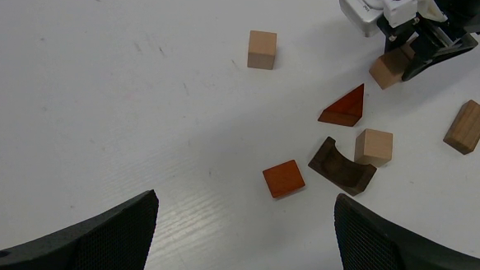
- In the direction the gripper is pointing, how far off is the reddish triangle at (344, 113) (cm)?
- About 17.6 cm.
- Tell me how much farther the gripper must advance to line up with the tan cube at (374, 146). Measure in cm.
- Looks like 14.3 cm.
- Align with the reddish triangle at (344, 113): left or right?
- Right, I think.
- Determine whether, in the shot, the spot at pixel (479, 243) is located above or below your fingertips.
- In the shot, the spot at pixel (479, 243) is below the fingertips.
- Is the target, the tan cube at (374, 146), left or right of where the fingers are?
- For the tan cube at (374, 146), it's right.
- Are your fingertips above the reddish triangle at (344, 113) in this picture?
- No.
